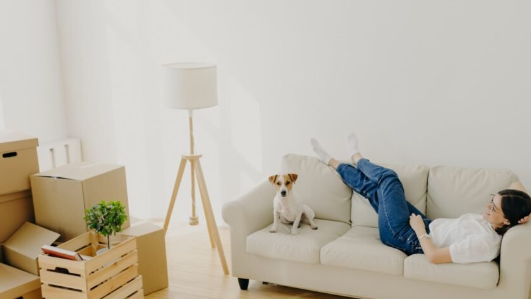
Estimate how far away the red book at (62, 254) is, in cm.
308.0
